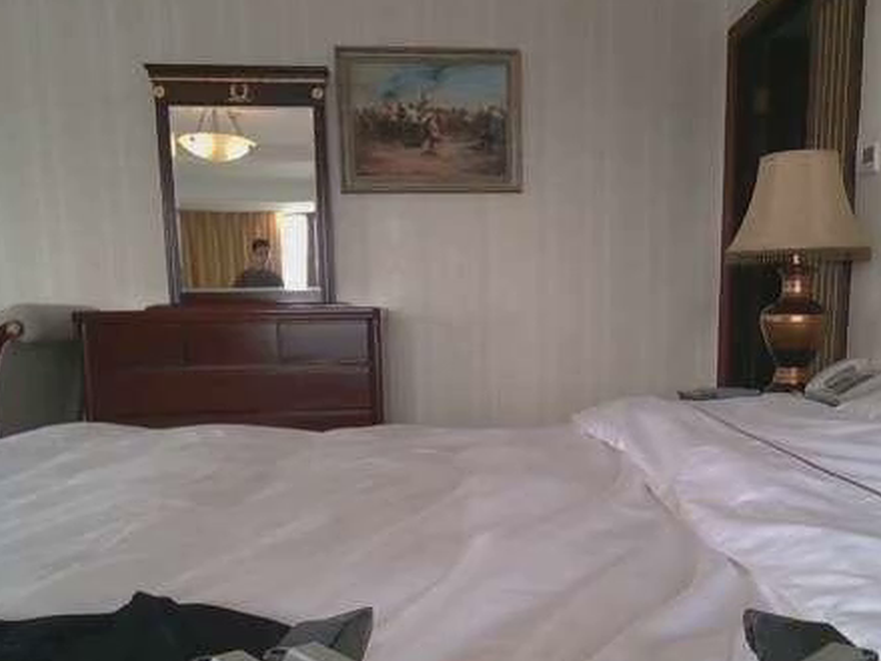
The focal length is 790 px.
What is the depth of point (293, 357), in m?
3.103
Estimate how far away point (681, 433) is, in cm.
116.1
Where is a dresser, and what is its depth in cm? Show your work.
Pixel: (255, 363)
Edges: (85, 361), (380, 368)
Apparent size = sqrt((380 - 85)**2 + (368 - 361)**2) = 295 px
True size ~ 113.0 cm
Depth = focal length * true size / apparent size = 790 * 113.0 / 295 = 302.6 cm
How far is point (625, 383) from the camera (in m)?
3.752
